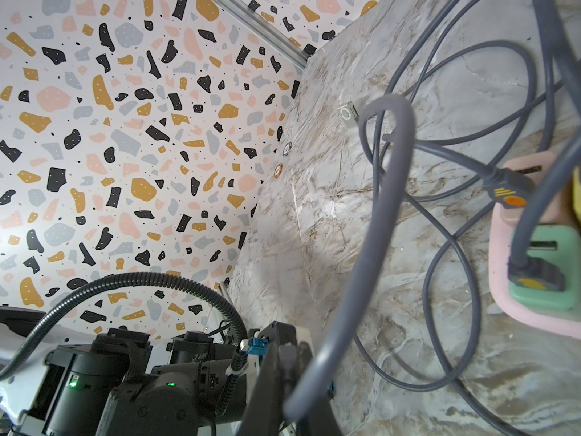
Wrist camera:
[request] Depth estimate for the spot at [435, 83], please. Measure in m.
[reply] Measured from the camera, the spot at [435, 83] is 0.314 m away.
[request] Please verify whether the lens is less than 0.31 m from the spot at [216, 44].
[reply] no
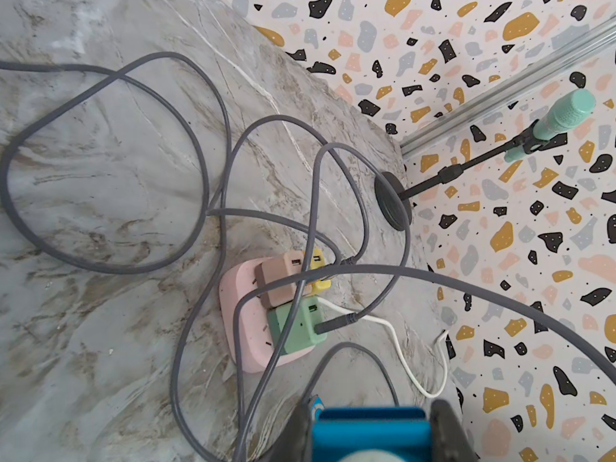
[request] Depth estimate for the spot at [508, 435], please. Measure in m.
[reply] Measured from the camera, the spot at [508, 435] is 0.653 m away.
[request] Please verify whether the lens is less than 1 m from the spot at [320, 11].
[reply] yes
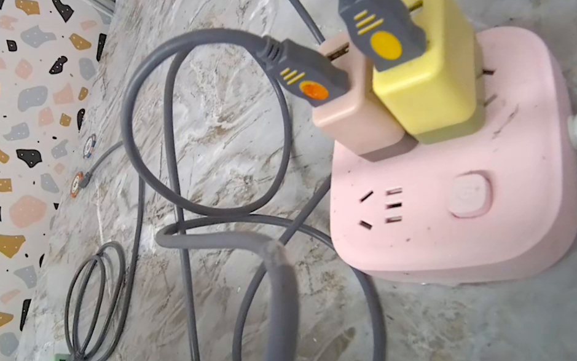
[request] Depth estimate for the spot at [121, 191], please. Measure in m.
[reply] Measured from the camera, the spot at [121, 191] is 0.488 m away.
[request] Please verify whether the lens is less than 2 m from the spot at [88, 81].
[reply] yes
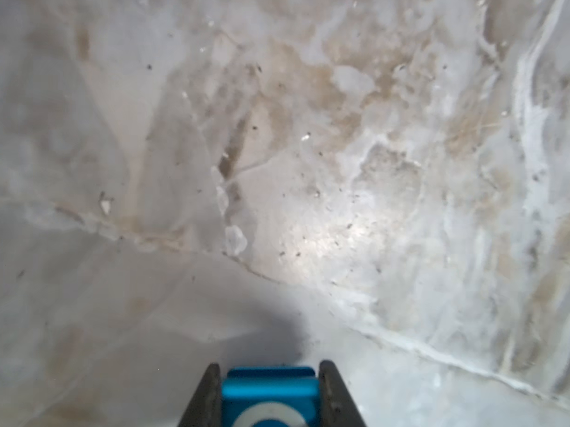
[request] Depth estimate for the marble-look tabletop at [356, 226], please. Measure in m.
[reply] Measured from the camera, the marble-look tabletop at [356, 226] is 0.099 m away.
[request] Please verify whether the lens is less than 0.05 m from the spot at [509, 29].
[reply] no
